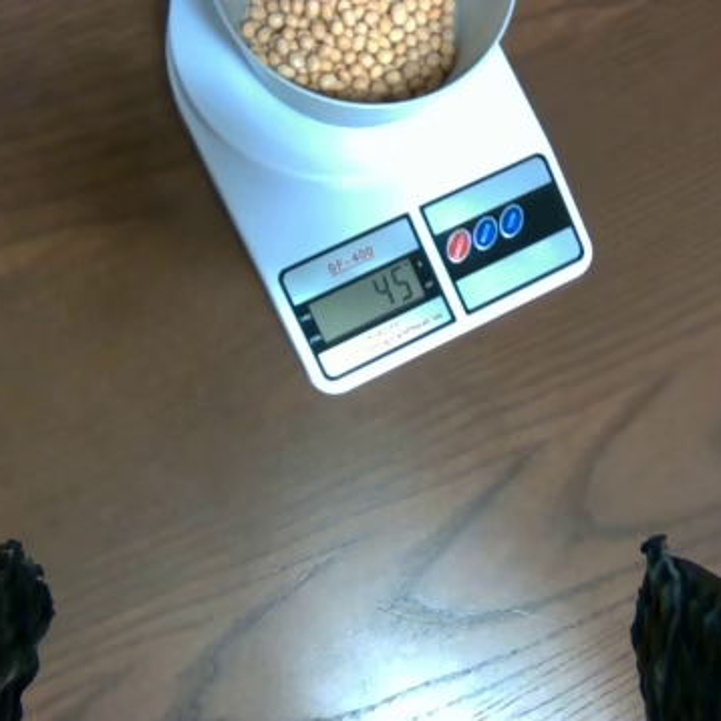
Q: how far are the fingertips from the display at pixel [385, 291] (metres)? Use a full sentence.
The display at pixel [385, 291] lies roughly 0.219 metres from the fingertips.
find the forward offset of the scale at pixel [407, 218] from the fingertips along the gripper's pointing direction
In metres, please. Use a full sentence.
Along where the gripper points, the separation between its tips and the scale at pixel [407, 218] is 0.231 metres.
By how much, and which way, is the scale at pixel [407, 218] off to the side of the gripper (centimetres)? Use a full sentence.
The left/right gap between the gripper fingers and the scale at pixel [407, 218] measures 2.7 centimetres to the right.
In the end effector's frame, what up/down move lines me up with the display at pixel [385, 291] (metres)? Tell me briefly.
It's 0.032 metres down.
